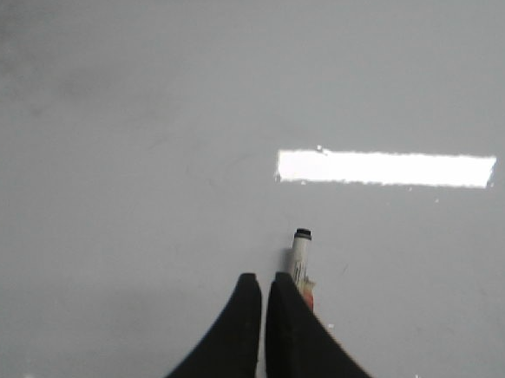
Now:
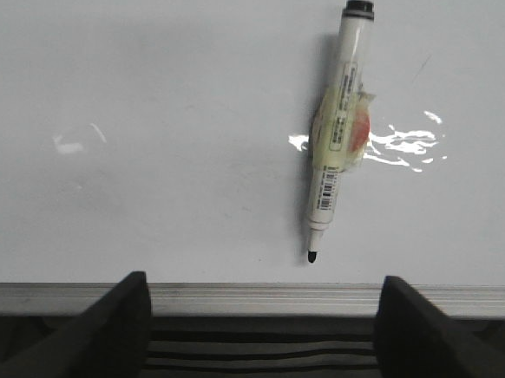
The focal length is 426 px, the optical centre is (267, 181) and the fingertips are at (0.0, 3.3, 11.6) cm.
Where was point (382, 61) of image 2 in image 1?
[319, 265]
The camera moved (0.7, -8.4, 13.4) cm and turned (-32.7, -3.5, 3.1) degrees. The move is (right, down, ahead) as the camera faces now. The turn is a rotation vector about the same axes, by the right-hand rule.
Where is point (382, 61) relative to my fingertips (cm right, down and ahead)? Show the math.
In image 1: (319, 265)
Lens distortion: small
With the camera's turn undone = (319, 265) rotated by (32.7, 3.5, -3.1) degrees = (348, 8)
Disparity in y = 8 − 61 = -53 px
Pixels from centre = 8 − 181 = -173 px
Depth = (focal length × move down − pixels from centre × move ahead) / disparity = (426 × (-8.4) − (-173) × 13.4) / (-53) = (-3578.4 − (-2318.2)) / (-53) = -1260.2 / (-53) = 23.8 cm
Right of the camera = (x − centre x) × depth / focal length = (382 − 267) × 23.8 / 426 = 6.4 cm
Down from the camera = (y − centre y) × depth / focal length = (61 − 181) × 23.8 / 426 = -6.7 cm
From the fingertips = (right, down, depth) − fingertips = (6.4, -6.7, 23.8) − (0.0, 3.3, 11.6) = (6.4, -10.0, 12.2) cm
Between the fingers? no
